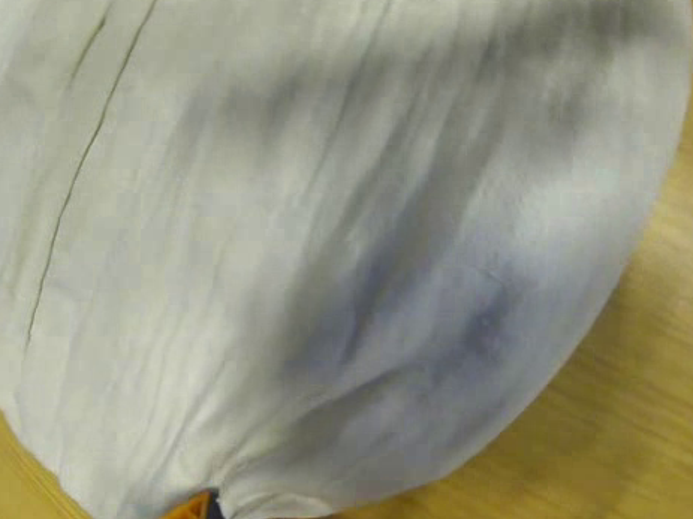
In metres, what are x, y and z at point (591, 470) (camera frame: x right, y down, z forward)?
(0.069, 0.060, 0.104)

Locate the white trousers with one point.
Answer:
(312, 127)

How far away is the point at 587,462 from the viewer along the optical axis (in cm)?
10.5

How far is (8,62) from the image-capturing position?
0.713 feet

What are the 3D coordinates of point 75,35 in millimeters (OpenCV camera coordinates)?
(-130, -136, 193)

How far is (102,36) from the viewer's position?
0.184 meters

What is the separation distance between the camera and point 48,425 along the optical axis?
6.98 inches

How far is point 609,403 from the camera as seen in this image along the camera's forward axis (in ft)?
0.346

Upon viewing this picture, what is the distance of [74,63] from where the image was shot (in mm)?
191

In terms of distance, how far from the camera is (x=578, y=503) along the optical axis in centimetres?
10.4

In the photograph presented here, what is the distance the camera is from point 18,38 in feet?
0.708
